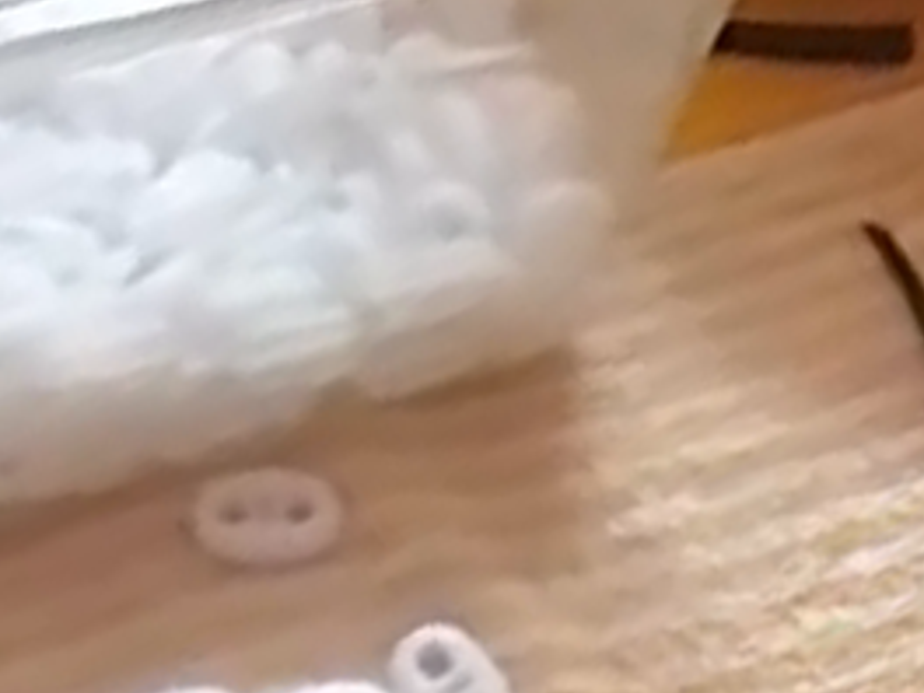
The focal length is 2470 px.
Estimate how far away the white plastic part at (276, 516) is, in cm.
38.3
